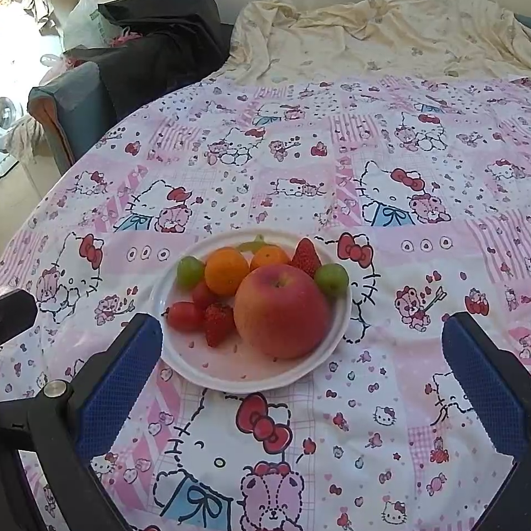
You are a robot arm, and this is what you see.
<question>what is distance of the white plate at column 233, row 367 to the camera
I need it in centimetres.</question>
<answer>28.5 centimetres</answer>
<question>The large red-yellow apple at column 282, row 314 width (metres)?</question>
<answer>0.084 metres</answer>
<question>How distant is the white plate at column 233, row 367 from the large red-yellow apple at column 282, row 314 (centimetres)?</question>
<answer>7.9 centimetres</answer>
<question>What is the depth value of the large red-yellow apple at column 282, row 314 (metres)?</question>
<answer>0.262 metres</answer>
